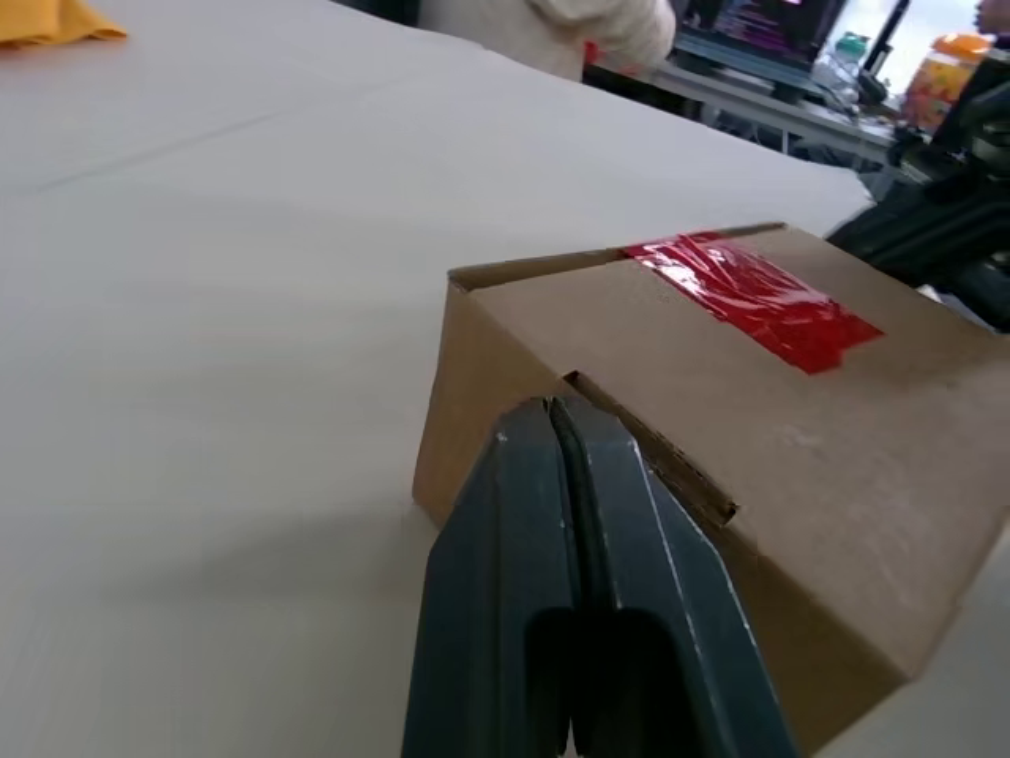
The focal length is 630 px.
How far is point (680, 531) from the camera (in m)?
0.065
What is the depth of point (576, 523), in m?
0.066
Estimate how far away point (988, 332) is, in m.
0.171
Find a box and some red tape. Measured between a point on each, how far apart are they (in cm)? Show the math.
Box: at (843, 485), depth: about 10.1 cm
Red tape: at (742, 288), depth: about 15.7 cm
Gap in the image plane: about 4.1 cm
Depth gap = 15.7 - 10.1 = 5.6 cm
Total distance = sqrt(gap in the image plane^2 + depth gap^2) = sqrt(4.1^2 + 5.6^2) = 6.9 cm
